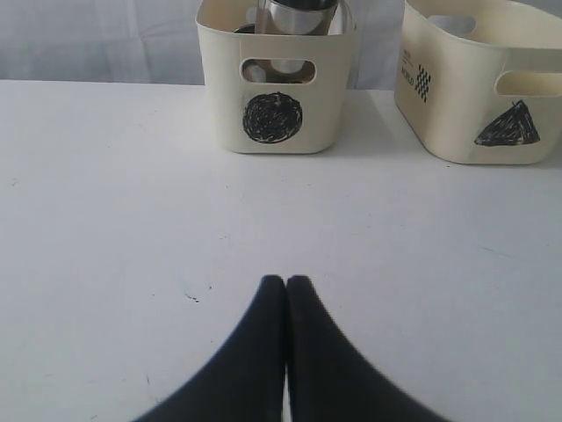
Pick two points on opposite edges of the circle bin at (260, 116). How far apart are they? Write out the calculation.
Real span ≈ 15.6 cm
Edge pixels: (205, 76), (348, 76)
Apparent span = 348 - 205 = 143 px
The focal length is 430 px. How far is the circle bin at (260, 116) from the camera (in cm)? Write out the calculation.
Distance from the camera = focal length · real span / apparent span = 430 · 15.6 / 143 = 46.9 cm
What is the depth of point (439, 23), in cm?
65.7
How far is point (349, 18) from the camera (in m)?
0.485
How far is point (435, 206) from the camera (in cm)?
44.8
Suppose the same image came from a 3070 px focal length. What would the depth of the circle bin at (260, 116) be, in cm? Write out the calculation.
Distance from the camera = focal length · real span / apparent span = 3070 · 15.6 / 143 = 334.9 cm
